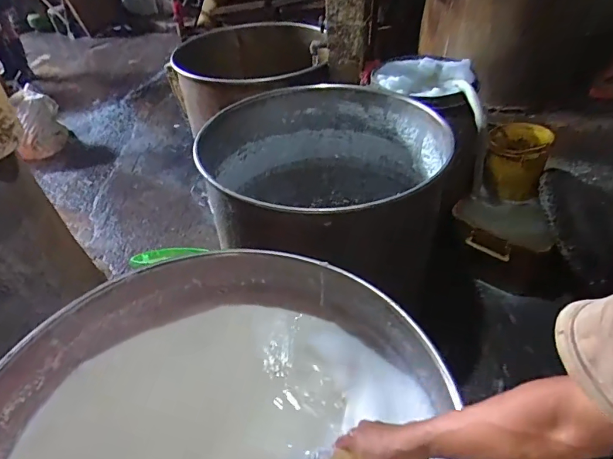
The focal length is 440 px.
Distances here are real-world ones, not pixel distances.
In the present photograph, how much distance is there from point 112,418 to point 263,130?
1056mm

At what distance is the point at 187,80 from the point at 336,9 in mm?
672

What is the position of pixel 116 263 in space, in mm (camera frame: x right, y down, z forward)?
(-874, 158, 2012)

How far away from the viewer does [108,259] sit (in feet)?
6.696

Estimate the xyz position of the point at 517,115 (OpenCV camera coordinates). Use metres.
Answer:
(1.167, -0.634, 2.417)

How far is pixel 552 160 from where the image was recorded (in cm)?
210.1

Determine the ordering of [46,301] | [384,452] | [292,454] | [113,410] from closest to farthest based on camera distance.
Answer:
[384,452] → [292,454] → [113,410] → [46,301]

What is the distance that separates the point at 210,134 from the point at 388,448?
1210 millimetres

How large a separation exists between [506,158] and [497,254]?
359mm

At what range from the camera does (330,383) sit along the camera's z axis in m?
0.829

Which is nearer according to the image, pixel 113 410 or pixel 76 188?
pixel 113 410

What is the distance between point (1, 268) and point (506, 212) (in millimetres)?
1651

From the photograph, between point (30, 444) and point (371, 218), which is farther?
point (371, 218)

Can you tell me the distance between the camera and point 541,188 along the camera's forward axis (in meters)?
1.584

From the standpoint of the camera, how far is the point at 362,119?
1612mm

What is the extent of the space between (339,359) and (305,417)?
131mm

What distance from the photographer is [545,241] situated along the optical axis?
148.0 centimetres

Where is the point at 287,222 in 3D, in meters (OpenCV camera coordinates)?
(-0.068, -0.024, 1.551)

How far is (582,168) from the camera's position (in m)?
2.040

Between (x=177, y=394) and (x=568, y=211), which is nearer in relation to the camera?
(x=177, y=394)

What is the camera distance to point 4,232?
115.1cm

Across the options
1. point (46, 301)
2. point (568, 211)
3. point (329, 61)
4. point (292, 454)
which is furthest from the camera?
point (329, 61)

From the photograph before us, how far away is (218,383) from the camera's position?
95.5cm
